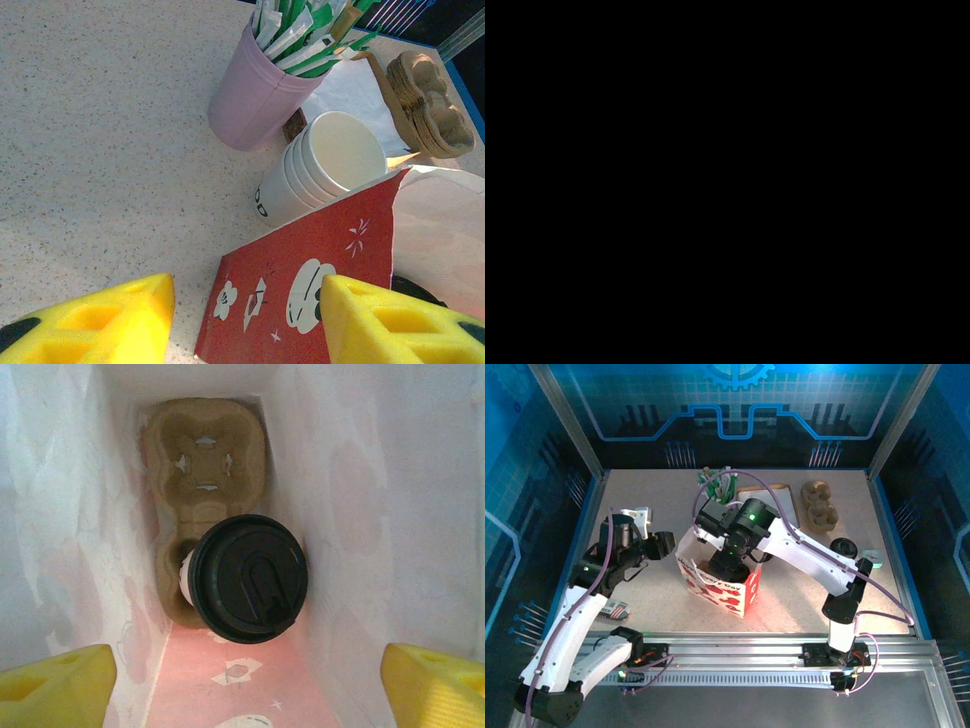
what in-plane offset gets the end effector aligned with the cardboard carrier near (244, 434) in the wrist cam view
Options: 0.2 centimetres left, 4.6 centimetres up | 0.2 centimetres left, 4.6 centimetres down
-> 0.2 centimetres left, 4.6 centimetres up
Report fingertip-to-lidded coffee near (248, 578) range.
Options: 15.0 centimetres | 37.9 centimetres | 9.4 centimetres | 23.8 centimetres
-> 9.4 centimetres
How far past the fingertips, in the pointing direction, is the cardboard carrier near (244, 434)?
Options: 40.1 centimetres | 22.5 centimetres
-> 22.5 centimetres
